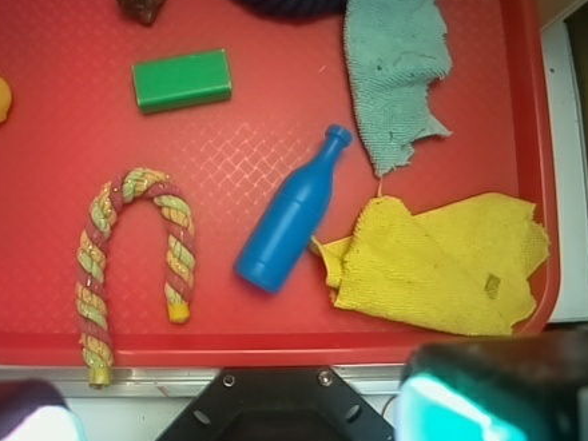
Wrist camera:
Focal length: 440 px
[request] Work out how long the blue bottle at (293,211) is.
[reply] 10.9 cm end to end.
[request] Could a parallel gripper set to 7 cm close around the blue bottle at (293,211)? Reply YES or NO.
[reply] YES.
